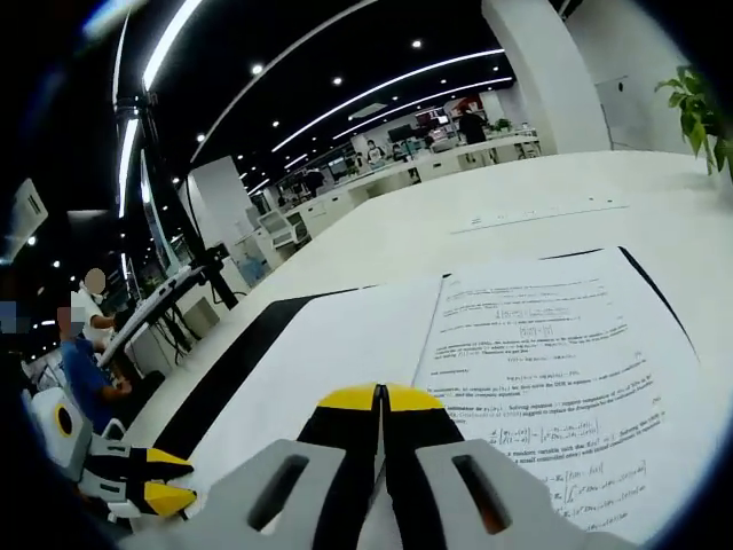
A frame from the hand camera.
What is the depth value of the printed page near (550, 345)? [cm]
~10.9 cm.
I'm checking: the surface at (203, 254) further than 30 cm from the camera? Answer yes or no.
Yes.
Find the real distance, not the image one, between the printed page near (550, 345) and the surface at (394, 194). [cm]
~84.4 cm.
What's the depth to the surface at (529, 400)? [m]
~0.090 m.
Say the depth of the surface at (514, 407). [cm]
~9.1 cm.
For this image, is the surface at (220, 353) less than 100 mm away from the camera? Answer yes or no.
No.
